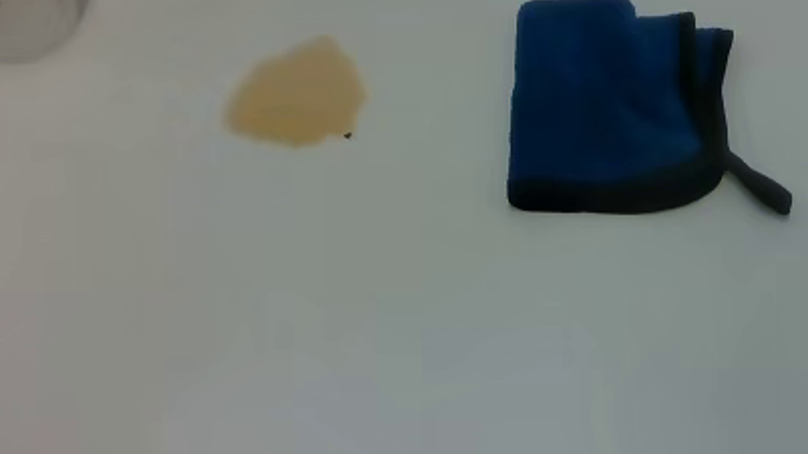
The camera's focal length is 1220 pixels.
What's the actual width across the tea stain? Around 3 inches
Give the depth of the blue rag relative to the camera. Around 23 inches
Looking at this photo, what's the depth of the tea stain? Around 24 inches
